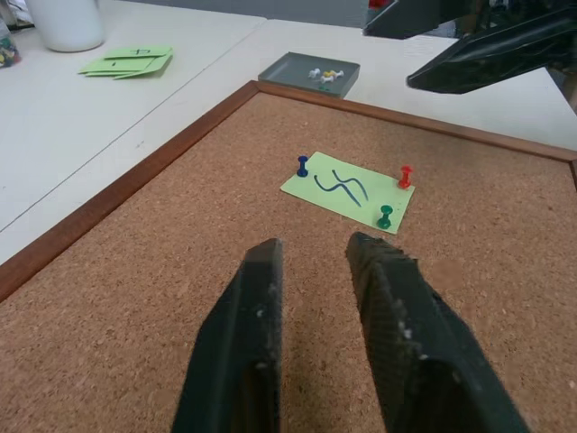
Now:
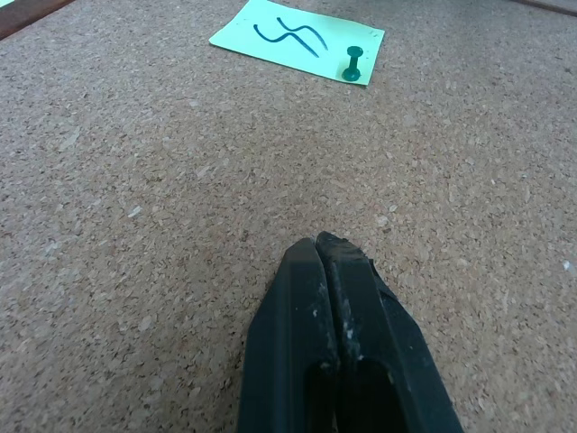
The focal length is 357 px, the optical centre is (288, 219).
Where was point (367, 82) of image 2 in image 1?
[396, 230]
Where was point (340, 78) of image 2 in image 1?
[375, 225]
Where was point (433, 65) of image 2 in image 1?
[444, 209]
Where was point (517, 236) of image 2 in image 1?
[529, 359]
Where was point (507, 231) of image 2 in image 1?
[520, 355]
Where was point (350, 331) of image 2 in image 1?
on the gripper
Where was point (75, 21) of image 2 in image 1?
[171, 183]
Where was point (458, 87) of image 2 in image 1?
[467, 228]
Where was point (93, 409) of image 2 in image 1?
out of view
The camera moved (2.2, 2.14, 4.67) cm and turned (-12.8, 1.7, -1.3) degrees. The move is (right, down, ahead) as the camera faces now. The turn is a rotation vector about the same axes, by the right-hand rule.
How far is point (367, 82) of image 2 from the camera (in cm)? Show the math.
Same point in image 1: (396, 230)
Lens distortion: small
Corrected for the turn = (396, 230) rotated by (12.8, -1.7, 1.3) degrees = (387, 152)
Shift in y = 152 - 82 = 70 px
Pixels from centre = 152 - 219 = -67 px
Depth = (focal length * move down - pixels from centre * move ahead) / shift = (357 * 2.14 - (-67) * 4.67) / 70 = (763.98 - (-312.89)) / 70 = 1076.87 / 70 = 15.4 cm
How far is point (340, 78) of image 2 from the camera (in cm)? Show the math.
Same point in image 1: (375, 225)
Lens distortion: small
Corrected for the turn = (375, 225) rotated by (12.8, -1.7, 1.3) degrees = (366, 146)
Shift in y = 146 - 78 = 68 px
Pixels from centre = 146 - 219 = -73 px
Depth = (focal length * move down - pixels from centre * move ahead) / shift = (357 * 2.14 - (-73) * 4.67) / 68 = (763.98 - (-340.91)) / 68 = 1104.89 / 68 = 16.2 cm
